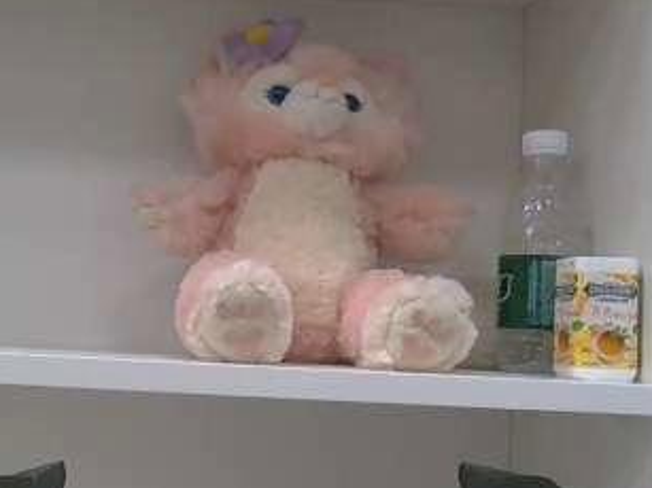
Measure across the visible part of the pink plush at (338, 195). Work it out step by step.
Physical size ≈ 23.3 cm
Edges: (136, 195), (451, 195)
Size in pixels = 451 − 136 = 315 px
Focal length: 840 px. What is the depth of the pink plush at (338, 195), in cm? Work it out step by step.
Distance = focal length × physical size ÷ size in pixels = 840 × 23.3 ÷ 315 = 62.1 cm
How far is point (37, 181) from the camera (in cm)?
71.8
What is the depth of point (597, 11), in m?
0.62
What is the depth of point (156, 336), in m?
0.72
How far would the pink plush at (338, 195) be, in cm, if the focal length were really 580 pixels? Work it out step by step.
Distance = focal length × physical size ÷ size in pixels = 580 × 23.3 ÷ 315 = 42.9 cm
